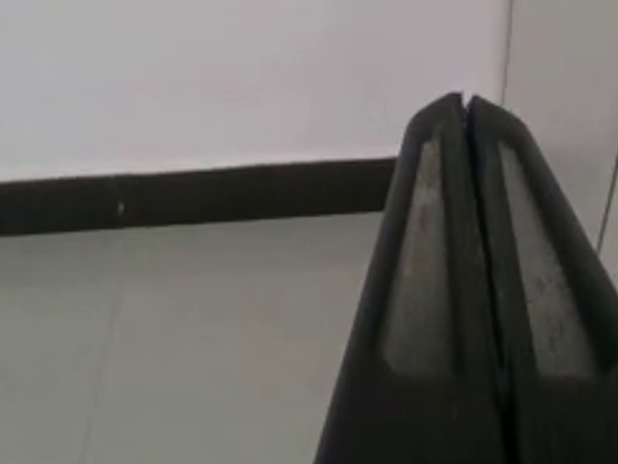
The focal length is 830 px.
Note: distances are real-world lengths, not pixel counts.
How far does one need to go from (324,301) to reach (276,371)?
0.247ft

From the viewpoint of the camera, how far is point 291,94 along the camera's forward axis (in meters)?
0.689

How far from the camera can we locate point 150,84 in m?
0.678

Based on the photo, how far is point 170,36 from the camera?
651 millimetres

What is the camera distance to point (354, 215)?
0.771m

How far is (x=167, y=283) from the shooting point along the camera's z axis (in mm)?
736

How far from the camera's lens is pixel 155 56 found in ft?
2.168

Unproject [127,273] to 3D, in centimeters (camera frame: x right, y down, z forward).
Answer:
(-15.5, 3.4, 74.4)

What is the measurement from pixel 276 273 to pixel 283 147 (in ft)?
0.362

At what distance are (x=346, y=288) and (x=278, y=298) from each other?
59mm

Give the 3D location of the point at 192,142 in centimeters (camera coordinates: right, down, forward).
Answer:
(-9.8, -7.8, 71.8)

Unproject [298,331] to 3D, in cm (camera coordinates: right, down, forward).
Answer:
(-0.7, 8.1, 69.9)

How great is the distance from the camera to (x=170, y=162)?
73.0 cm

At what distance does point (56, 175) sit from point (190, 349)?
0.191m

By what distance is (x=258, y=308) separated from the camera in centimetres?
71.5

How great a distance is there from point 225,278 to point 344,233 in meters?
0.113

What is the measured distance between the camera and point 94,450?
2.124ft

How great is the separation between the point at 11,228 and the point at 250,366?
0.830 feet
